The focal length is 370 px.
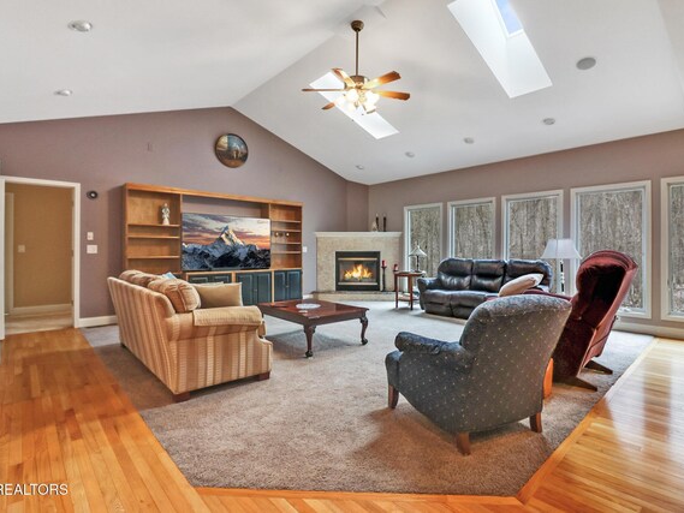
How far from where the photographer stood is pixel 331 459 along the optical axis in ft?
6.87

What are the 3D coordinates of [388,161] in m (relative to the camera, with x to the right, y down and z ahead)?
(1.00, -2.03, 7.82)

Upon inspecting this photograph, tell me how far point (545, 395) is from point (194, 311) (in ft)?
9.60

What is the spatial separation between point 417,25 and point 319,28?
3.84ft

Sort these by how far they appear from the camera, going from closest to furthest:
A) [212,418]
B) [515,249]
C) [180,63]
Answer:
[212,418]
[180,63]
[515,249]

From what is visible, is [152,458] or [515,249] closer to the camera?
[152,458]

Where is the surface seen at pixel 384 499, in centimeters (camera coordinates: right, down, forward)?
(20, 117, 176)

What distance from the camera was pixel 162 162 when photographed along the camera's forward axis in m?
6.31

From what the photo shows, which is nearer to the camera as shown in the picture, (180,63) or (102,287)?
(180,63)

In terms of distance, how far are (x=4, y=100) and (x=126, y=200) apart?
6.04 feet

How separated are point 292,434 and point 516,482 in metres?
1.32

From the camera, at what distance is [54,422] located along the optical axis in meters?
2.50

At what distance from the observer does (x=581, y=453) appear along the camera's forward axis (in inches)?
86.3

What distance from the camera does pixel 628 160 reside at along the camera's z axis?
545 centimetres

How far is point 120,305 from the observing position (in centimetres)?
401

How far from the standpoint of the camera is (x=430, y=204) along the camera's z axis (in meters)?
8.07

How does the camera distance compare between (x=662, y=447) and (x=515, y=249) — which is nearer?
(x=662, y=447)

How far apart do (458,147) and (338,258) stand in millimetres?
3612

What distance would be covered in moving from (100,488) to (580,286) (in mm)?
3605

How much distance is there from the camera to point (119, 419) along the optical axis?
8.36 ft

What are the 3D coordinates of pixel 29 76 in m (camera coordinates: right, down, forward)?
(-3.26, -1.88, 3.84)

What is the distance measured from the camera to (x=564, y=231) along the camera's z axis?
6.12m

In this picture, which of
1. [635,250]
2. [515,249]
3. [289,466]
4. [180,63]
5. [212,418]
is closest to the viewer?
[289,466]
